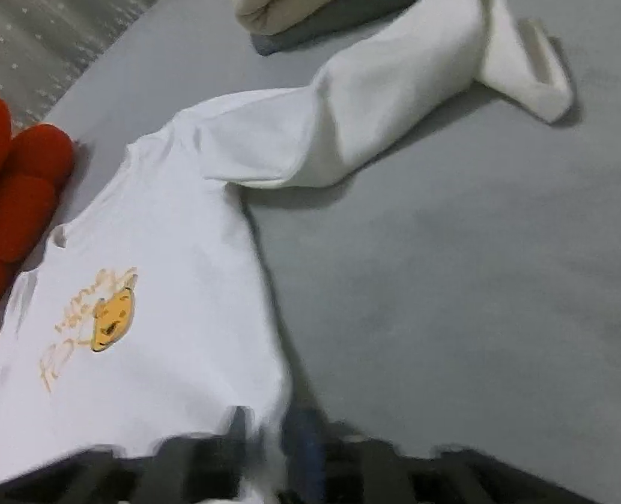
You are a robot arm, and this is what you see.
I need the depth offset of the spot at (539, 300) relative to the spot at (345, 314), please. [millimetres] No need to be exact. -45
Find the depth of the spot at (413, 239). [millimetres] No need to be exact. 188
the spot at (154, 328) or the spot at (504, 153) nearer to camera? spot at (504, 153)
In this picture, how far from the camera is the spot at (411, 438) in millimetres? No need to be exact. 140
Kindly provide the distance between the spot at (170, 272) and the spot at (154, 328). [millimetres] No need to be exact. 40
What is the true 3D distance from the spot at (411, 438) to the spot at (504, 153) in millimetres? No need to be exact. 126
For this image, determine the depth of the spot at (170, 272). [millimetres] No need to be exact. 276
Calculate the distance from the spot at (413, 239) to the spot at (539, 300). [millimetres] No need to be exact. 62
